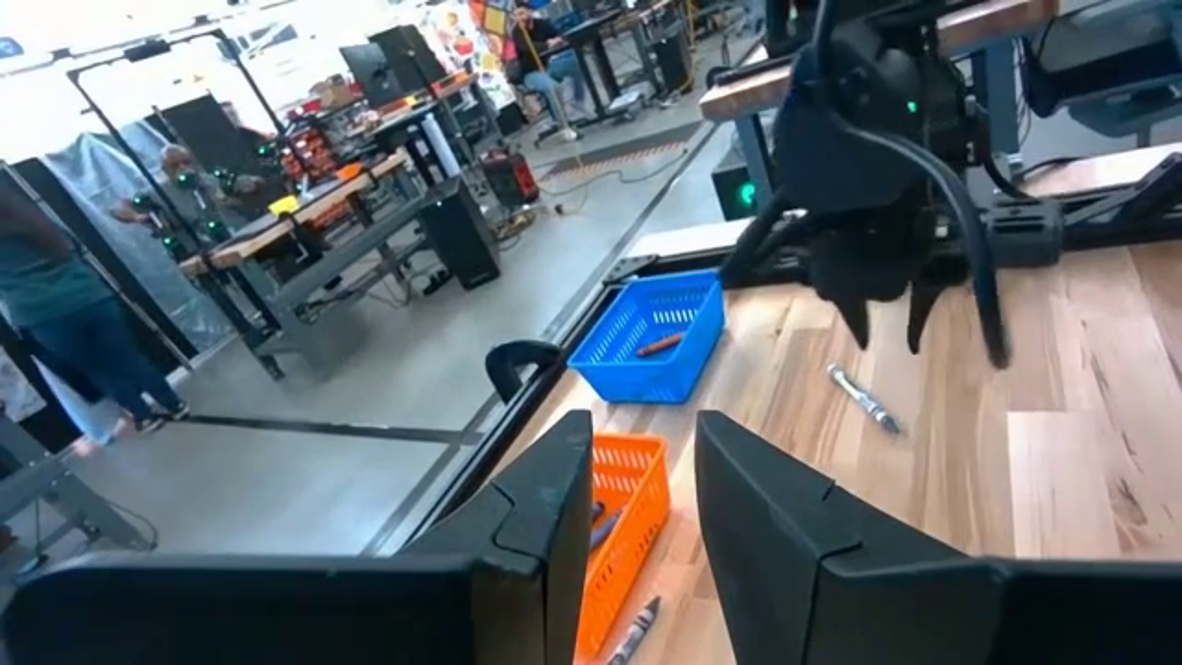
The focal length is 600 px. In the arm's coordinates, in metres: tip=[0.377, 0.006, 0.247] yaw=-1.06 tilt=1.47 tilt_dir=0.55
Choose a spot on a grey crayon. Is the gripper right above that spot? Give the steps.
Grey crayon: pixel (868, 403)
Spot straight below the gripper: below the picture
Offset right in the picture ≈ 0.117 m
Offset up in the picture ≈ 0.291 m
Picture right, in the arm's axes = (cos(yaw), sin(yaw)) = (cos(-1.06), sin(-1.06)) = (0.489, -0.872)
Picture up, in the arm's axes = (-sin(yaw), cos(yaw)) = (0.872, 0.489)
Move = offset right × picture right + offset up × picture up = 0.117 × (0.489, -0.872) + 0.291 × (0.872, 0.489) = (0.311, 0.040) m
Target = tip + move = (0.377, 0.006) + (0.311, 0.040) = (0.688, 0.046) m
Distance to move = √(0.311² + 0.040²) = 0.314 m
Lined up (within 0.02 m)? 0.314 ≥ 0.02, so no
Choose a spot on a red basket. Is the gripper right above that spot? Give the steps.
Red basket: pixel (617, 571)
Spot straight below the gripper: below the picture
Offset right in the picture ≈ -0.081 m
Offset up in the picture ≈ 0.183 m
Picture right, in the arm's axes = (cos(yaw), sin(yaw)) = (cos(-1.06), sin(-1.06)) = (0.489, -0.872)
Picture up, in the arm's axes = (-sin(yaw), cos(yaw)) = (0.872, 0.489)
Move = offset right × picture right + offset up × picture up = -0.081 × (0.489, -0.872) + 0.183 × (0.872, 0.489) = (0.120, 0.160) m
Target = tip + move = (0.377, 0.006) + (0.120, 0.160) = (0.497, 0.166) m
Distance to move = √(0.120² + 0.160²) = 0.200 m
Lined up (within 0.02 m)? 0.200 ≥ 0.02, so no
